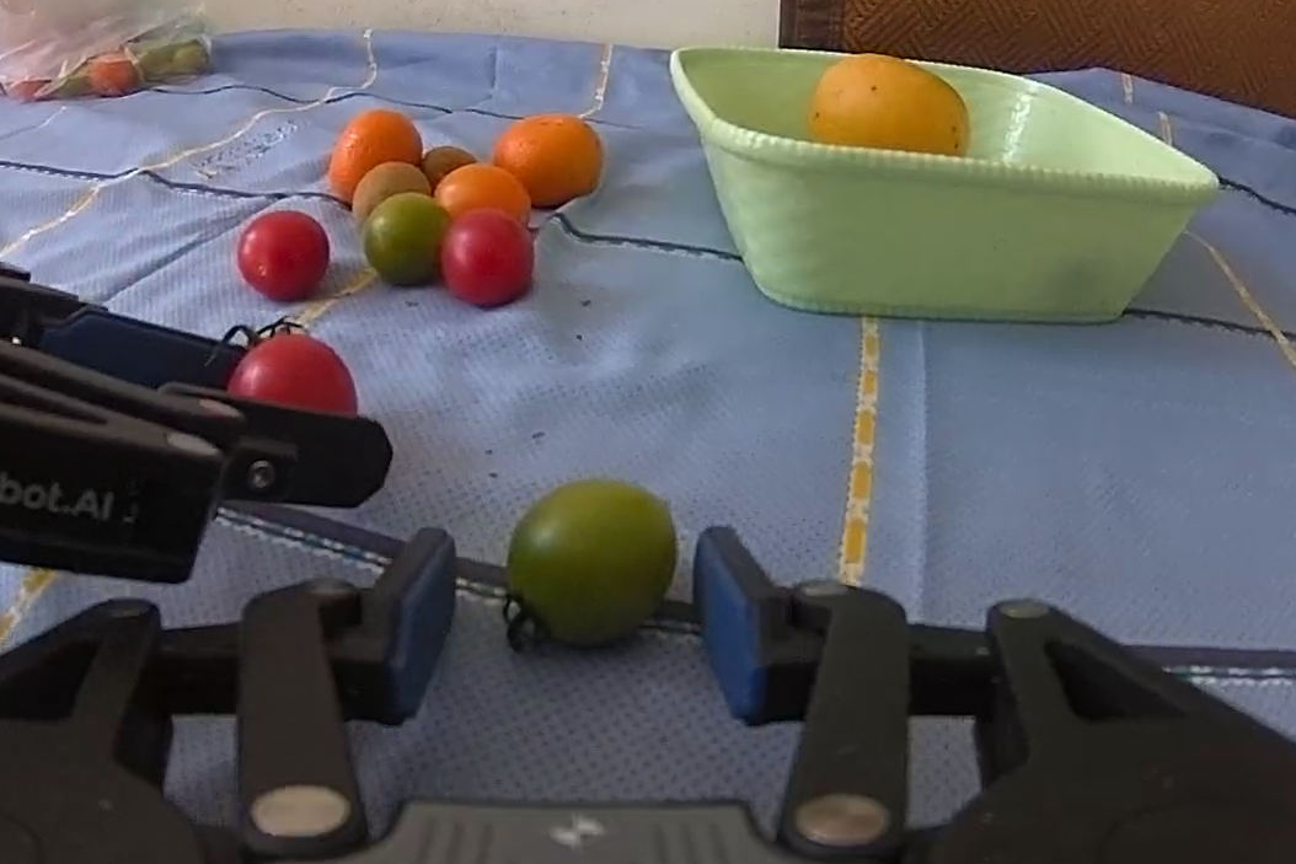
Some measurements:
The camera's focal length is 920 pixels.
1. Sweeping your eyes across from the left edge, would the green basket near (1058, 212) be seen after or before the midpoint?
After
2. Does a leftward nudge carry the green basket near (1058, 212) toward the centre or away from the centre of the image?
Toward the centre
